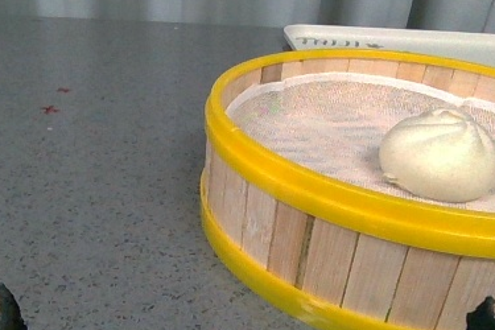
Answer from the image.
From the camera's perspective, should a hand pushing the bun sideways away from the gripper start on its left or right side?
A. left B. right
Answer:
A. left
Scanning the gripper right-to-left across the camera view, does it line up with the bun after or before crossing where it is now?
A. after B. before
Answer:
B. before
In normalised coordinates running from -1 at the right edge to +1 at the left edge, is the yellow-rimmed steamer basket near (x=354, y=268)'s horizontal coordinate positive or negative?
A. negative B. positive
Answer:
A. negative
